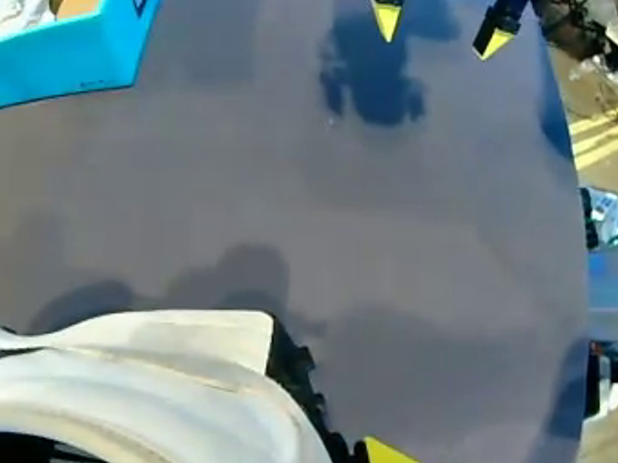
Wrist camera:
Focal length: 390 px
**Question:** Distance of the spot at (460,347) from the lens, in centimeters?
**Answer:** 41.3 centimeters, roughly.

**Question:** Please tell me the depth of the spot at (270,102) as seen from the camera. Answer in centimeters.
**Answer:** The depth is 44.4 centimeters.

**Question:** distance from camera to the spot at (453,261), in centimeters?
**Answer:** 43.4 centimeters or so.

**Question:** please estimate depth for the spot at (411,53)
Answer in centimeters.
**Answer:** Somewhere near 49.4 centimeters.

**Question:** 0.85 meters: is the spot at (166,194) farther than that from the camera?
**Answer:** no

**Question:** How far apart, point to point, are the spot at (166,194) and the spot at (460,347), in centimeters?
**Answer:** Best guess: 37.7 centimeters.

